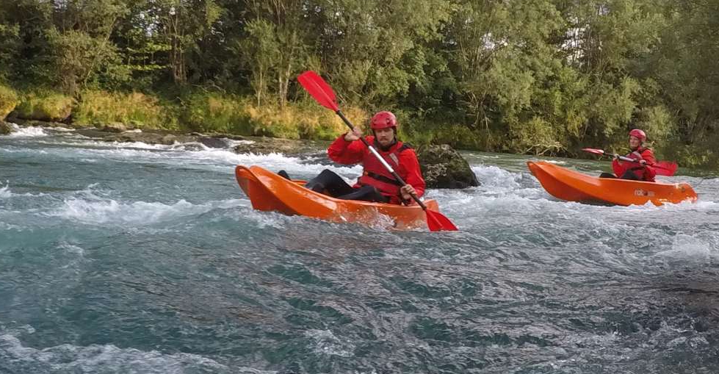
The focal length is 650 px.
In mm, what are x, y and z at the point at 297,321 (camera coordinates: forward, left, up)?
(3271, 308, -672)

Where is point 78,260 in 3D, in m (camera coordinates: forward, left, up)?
(4.07, 1.75, -0.46)

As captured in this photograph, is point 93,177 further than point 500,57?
No

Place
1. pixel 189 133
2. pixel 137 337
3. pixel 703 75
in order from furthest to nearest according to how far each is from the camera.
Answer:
pixel 189 133, pixel 703 75, pixel 137 337

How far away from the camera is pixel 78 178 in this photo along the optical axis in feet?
26.6

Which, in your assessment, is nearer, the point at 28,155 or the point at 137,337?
the point at 137,337

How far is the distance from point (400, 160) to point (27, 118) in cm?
1498

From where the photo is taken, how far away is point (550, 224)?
6.39 meters

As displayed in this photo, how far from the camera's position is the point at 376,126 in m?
5.99

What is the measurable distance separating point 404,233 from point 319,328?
2.51 m

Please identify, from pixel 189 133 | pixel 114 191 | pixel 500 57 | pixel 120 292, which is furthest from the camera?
pixel 500 57

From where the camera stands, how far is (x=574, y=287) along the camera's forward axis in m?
4.07

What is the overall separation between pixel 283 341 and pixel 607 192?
6.55 m

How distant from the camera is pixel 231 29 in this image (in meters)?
21.1

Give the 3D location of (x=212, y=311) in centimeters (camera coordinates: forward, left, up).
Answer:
(336, 75, -64)

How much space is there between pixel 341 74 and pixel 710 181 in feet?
36.5

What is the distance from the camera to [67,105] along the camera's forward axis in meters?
18.2

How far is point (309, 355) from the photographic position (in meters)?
2.87

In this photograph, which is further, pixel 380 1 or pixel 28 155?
pixel 380 1

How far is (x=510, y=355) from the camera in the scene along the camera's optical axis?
2971 mm

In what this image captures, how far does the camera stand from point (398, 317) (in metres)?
3.40

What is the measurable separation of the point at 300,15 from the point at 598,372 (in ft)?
62.2

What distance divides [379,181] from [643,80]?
21178 mm
